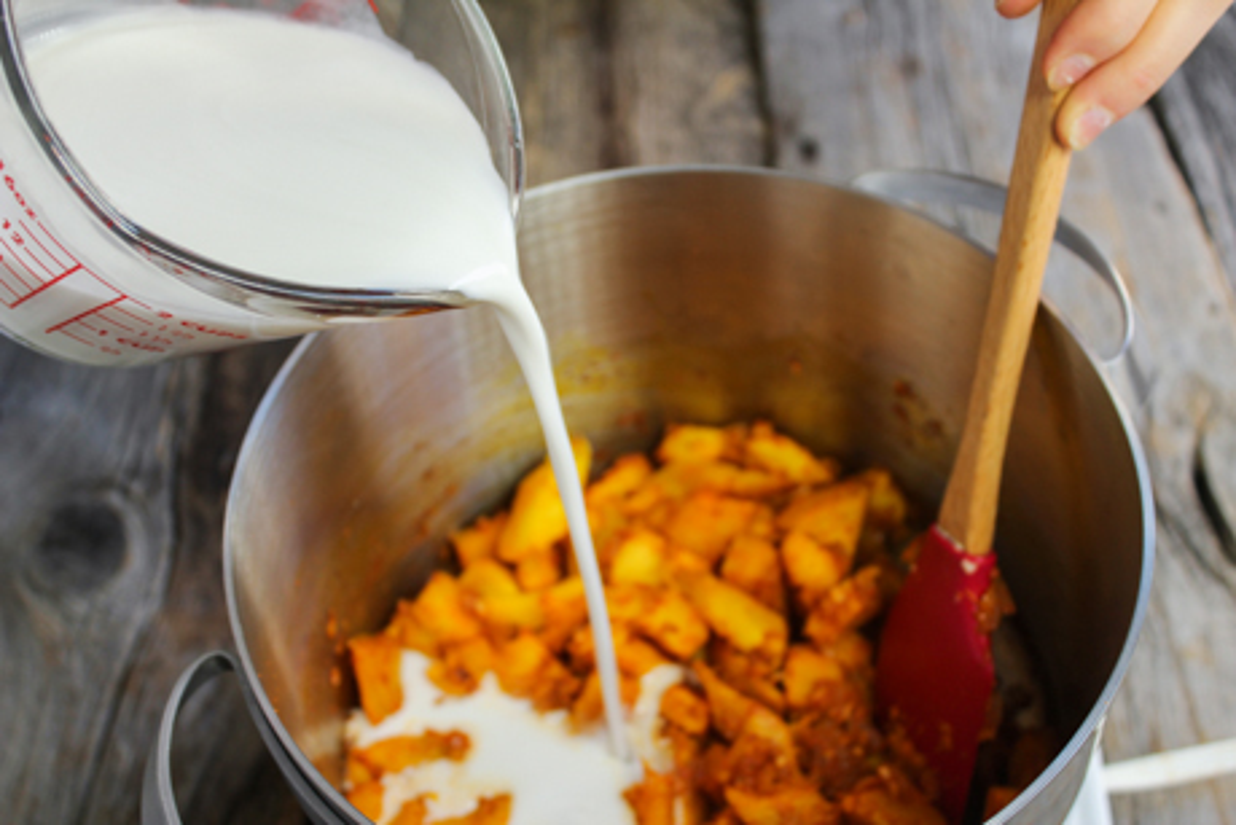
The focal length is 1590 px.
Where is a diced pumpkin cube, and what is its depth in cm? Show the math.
Location: (415, 751)
Opposite edges: (358, 759), (468, 743)
Size in the image = sqrt((468 - 358)**2 + (759 - 743)**2) = 111 px
Actual size ~ 2.9 cm
Depth = focal length * actual size / size in the image = 1590 * 2.9 / 111 = 41.5 cm
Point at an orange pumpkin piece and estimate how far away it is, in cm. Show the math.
Location: (377, 675)
Opposite edges: (372, 638), (382, 718)
Size in the image = sqrt((382 - 372)**2 + (718 - 638)**2) = 81 px
Actual size ~ 2.2 cm
Depth = focal length * actual size / size in the image = 1590 * 2.2 / 81 = 43.2 cm
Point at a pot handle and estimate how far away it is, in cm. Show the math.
Location: (995, 205)
Opposite edges: (866, 173), (1132, 302)
Size in the image = sqrt((1132 - 866)**2 + (302 - 173)**2) = 296 px
Actual size ~ 7.8 cm
Depth = focal length * actual size / size in the image = 1590 * 7.8 / 296 = 41.9 cm
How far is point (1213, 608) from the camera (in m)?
0.426
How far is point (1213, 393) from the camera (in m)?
0.464
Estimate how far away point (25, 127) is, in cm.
27.9
